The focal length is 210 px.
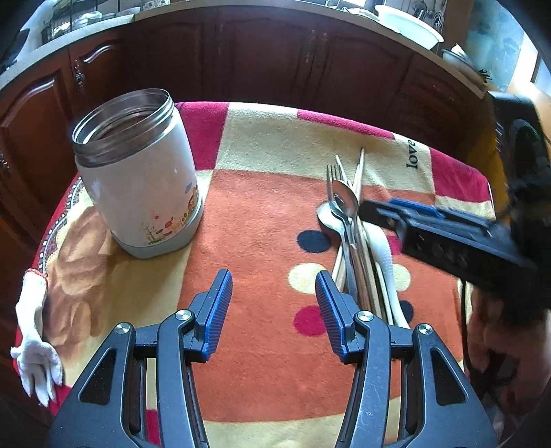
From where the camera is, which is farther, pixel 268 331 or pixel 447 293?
pixel 447 293

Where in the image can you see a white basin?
(409, 24)

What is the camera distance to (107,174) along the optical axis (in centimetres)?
10.0

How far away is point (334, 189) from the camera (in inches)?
8.64

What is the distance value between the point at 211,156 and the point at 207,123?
0.049 m

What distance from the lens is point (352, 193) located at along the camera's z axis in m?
0.201

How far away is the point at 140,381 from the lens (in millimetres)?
55

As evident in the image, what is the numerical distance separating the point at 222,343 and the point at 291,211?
0.150 metres

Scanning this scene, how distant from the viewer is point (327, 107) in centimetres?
83.2

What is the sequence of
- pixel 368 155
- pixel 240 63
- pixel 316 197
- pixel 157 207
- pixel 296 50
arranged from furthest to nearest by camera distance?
pixel 240 63
pixel 296 50
pixel 368 155
pixel 316 197
pixel 157 207

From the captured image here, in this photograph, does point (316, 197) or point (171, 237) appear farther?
point (316, 197)

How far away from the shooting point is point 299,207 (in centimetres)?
23.6

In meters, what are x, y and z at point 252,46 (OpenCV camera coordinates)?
(-0.078, -0.713, 0.620)

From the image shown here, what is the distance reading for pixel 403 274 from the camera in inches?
8.00

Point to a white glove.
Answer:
(34, 327)

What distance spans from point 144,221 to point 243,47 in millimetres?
859

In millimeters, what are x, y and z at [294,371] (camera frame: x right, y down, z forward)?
(18, 118, 142)

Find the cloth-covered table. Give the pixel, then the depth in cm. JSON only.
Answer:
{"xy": [276, 138], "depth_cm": 25.8}

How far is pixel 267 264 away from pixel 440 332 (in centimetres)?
22.0

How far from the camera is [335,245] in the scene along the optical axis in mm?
214
